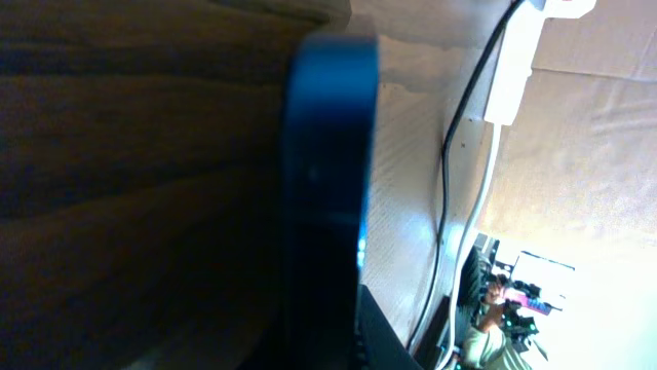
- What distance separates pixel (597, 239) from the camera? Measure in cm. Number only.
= 72.2
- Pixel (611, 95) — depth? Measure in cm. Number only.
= 61.7
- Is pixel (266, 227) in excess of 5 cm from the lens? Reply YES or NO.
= YES.
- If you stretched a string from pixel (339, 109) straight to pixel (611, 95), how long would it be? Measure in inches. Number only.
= 30.9
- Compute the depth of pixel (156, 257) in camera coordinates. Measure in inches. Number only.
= 2.4
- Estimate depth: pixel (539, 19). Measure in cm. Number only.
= 29.2
